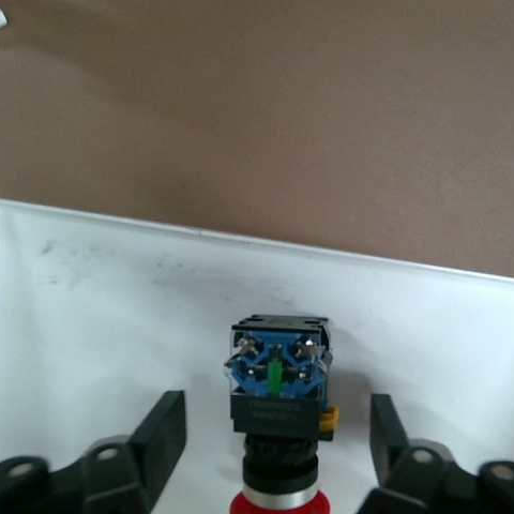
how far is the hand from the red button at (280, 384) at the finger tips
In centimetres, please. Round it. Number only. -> 2
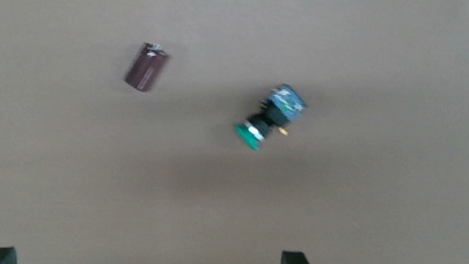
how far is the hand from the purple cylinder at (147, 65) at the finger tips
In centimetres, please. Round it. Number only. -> 36
